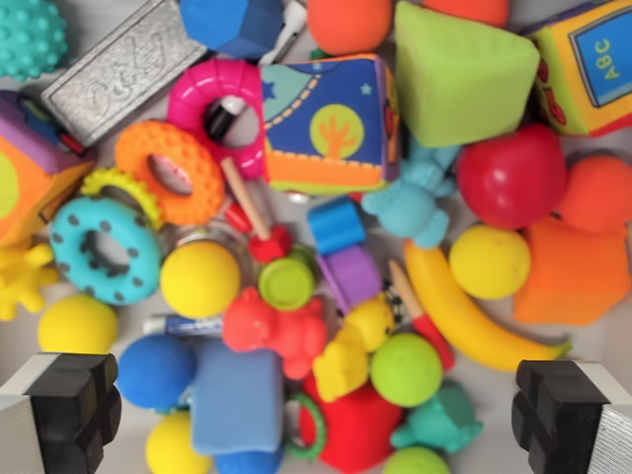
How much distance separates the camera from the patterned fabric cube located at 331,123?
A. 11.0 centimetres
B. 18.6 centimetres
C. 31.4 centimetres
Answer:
C
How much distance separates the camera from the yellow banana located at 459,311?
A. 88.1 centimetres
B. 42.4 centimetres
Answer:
B
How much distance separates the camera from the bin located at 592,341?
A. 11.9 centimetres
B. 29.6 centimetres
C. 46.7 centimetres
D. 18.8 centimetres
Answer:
C
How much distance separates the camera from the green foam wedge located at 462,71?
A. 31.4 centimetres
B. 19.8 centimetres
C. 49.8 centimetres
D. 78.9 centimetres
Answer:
A
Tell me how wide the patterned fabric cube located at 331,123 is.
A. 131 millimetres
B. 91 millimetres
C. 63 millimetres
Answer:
B
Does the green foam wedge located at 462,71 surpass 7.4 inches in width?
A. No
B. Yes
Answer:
A
